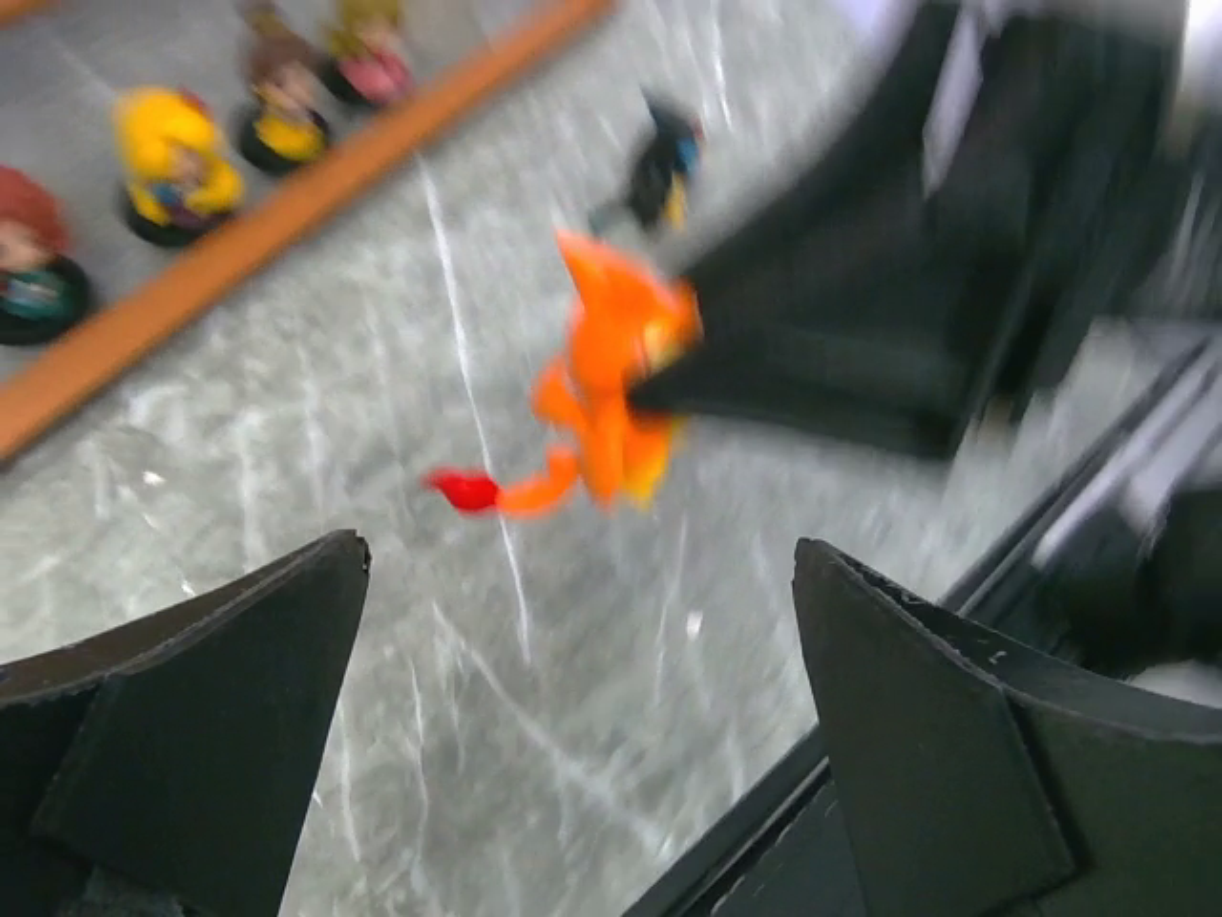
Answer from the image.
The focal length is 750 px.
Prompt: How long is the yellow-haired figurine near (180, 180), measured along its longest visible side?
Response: Roughly 64 millimeters.

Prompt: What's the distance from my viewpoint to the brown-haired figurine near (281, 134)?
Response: Roughly 349 millimeters.

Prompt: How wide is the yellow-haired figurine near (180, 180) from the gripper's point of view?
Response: Roughly 41 millimeters.

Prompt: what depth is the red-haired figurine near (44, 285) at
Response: Roughly 284 millimeters.

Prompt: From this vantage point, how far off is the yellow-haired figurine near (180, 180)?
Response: Roughly 306 millimeters.

